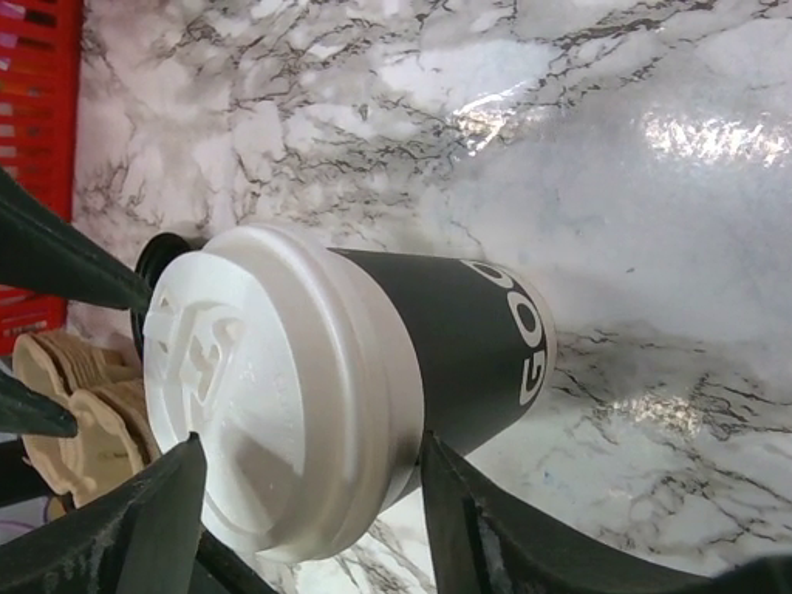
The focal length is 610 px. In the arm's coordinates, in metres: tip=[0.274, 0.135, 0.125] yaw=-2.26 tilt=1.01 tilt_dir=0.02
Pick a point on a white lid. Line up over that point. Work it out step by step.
White lid: at (279, 355)
Where the gripper would land: (312, 454)
Error right in the picture ~ 0.003 m
Error up in the picture ~ 0.026 m
Picture right, in the arm's axes = (cos(yaw), sin(yaw)) = (cos(-2.26), sin(-2.26)) = (-0.636, -0.772)
Picture up, in the arm's axes = (-sin(yaw), cos(yaw)) = (0.772, -0.636)
Move = error right * picture right + error up * picture up = 0.003 * (-0.636, -0.772) + 0.026 * (0.772, -0.636) = (0.018, -0.019) m
Goal = tip + move = (0.274, 0.135) + (0.018, -0.019) = (0.292, 0.116) m
Length of the move = sqrt(0.018**2 + (-0.019)**2) = 0.026 m
Lined up already (within 0.02 m)? 0.026 >= 0.02, so no
